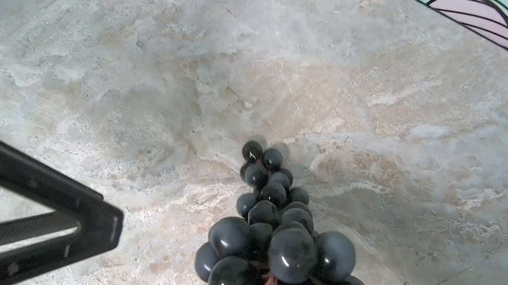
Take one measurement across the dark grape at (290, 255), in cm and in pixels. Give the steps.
Physical span ≈ 1.7 cm
Edges: (268, 257), (316, 254)
Apparent span = √((316 − 268)² + (257 − 254)²) = 48 px
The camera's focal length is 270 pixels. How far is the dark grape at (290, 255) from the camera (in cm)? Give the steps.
Distance from the camera = focal length × physical span ÷ apparent span = 270 × 1.7 ÷ 48 = 9.6 cm
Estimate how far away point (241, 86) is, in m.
0.28
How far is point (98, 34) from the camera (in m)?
0.30
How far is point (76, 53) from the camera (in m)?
0.29
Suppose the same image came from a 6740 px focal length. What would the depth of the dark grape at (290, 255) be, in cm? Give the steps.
Distance from the camera = focal length × physical span ÷ apparent span = 6740 × 1.7 ÷ 48 = 238.7 cm
